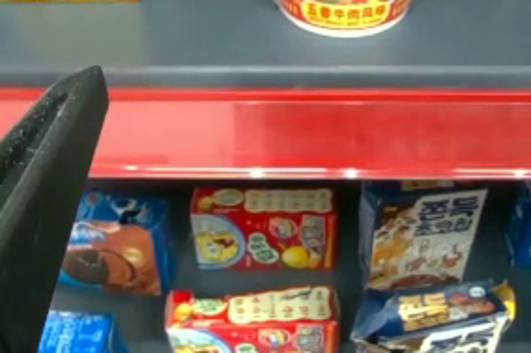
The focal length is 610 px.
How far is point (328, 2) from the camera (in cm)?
27.8
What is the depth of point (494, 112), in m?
0.266
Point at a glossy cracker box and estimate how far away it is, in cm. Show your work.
Pixel: (264, 228)
Edges: (193, 227), (335, 227)
Size in pixels = 335 − 193 = 142 px
Actual size ≈ 14.7 cm
Distance from the camera = focal length × actual size ÷ size in pixels = 610 × 14.7 ÷ 142 = 63.1 cm
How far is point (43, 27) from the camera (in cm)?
29.3
